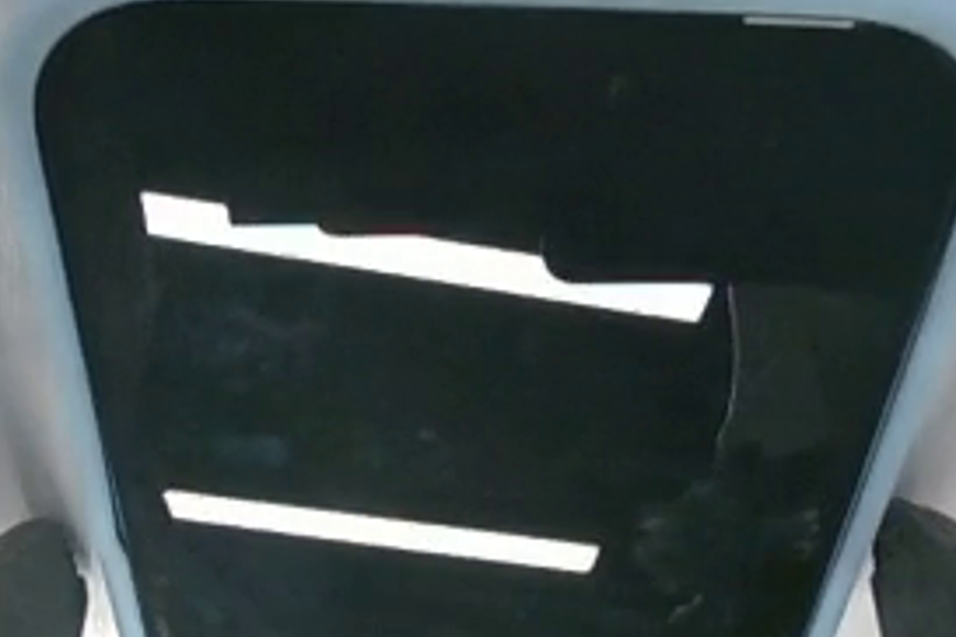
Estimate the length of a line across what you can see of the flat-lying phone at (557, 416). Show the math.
Actual size ≈ 7.6 cm
Endpoints: (57, 416), (915, 416)
Size in pixels = 915 − 57 = 858 px
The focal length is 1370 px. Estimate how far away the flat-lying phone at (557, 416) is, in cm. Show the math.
Distance = focal length × actual size ÷ size in pixels = 1370 × 7.6 ÷ 858 = 12.1 cm
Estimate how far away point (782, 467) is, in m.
0.127
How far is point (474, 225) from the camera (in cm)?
10.7
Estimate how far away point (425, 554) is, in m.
0.136
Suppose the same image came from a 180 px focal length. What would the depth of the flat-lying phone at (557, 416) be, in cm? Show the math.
Distance = focal length × actual size ÷ size in pixels = 180 × 7.6 ÷ 858 = 1.6 cm
